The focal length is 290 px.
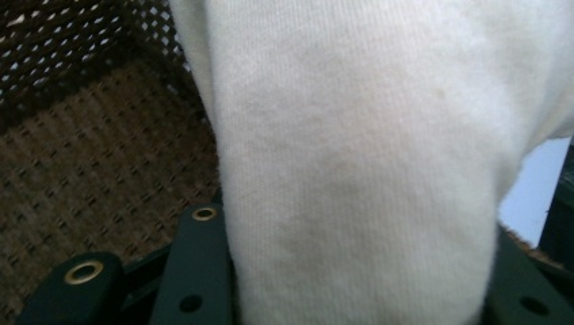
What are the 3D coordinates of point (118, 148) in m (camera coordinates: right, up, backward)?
(-0.139, 0.012, -0.241)

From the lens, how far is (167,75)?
0.872ft

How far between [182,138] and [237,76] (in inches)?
8.10

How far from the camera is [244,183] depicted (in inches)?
2.56

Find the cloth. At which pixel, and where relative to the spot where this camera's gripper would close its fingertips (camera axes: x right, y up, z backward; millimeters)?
[359,169], offset (4, 6, 57)

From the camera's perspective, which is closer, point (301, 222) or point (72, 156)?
point (301, 222)

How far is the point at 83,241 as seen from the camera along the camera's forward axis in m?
0.210

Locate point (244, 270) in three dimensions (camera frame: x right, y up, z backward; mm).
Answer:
(-10, -24, -66)

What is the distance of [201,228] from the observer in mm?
82

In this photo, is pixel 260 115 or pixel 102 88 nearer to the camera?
pixel 260 115

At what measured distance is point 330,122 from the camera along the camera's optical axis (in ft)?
0.192

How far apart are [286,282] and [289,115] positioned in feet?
0.116

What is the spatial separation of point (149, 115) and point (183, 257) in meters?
0.220

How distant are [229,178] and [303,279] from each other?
0.027 meters

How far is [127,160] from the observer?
0.784 ft

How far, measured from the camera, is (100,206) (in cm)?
22.2

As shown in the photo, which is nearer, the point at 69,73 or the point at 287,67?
the point at 287,67

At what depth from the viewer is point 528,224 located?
289 millimetres
